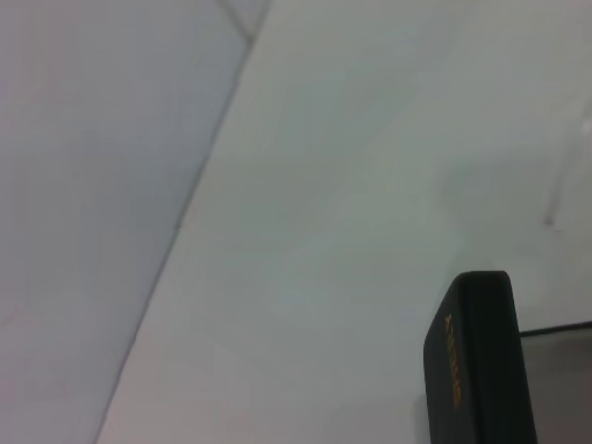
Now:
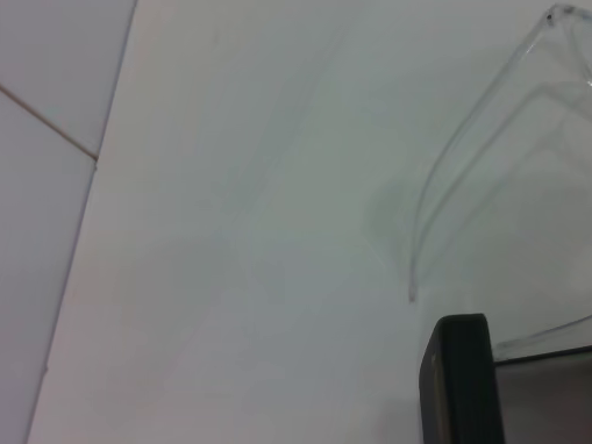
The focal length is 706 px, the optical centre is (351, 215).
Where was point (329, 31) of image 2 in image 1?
out of view
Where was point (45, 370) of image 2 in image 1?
[178, 229]
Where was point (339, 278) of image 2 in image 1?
[470, 187]
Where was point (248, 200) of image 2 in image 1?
[388, 104]
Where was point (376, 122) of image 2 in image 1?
[529, 45]
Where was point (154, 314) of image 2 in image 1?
[285, 195]
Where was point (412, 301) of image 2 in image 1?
[541, 219]
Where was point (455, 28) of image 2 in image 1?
out of view
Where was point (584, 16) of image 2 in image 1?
out of view
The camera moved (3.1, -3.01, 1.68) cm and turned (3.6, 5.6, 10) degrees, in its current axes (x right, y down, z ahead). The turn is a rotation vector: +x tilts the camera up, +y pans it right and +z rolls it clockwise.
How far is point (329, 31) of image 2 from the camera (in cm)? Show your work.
In image 1: out of view, so can't triangulate
Depth by eye ≈ 44.3 cm
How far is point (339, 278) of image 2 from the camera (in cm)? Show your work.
In image 1: (470, 187)
Lens distortion: small
With the camera's turn undone = (470, 187) rotated by (-3.6, -5.6, -10) degrees = (397, 217)
Parallax in y = 217 - 278 = -61 px
Pixels from centre = 217 - 215 = 2 px
Depth = (focal length · move down - pixels from centre · move ahead) / parallax = (706 · (-3.01) - 2 · 1.68) / (-61) = (-2125.06 - 3.36) / (-61) = -2128.42 / (-61) = 34.9 cm
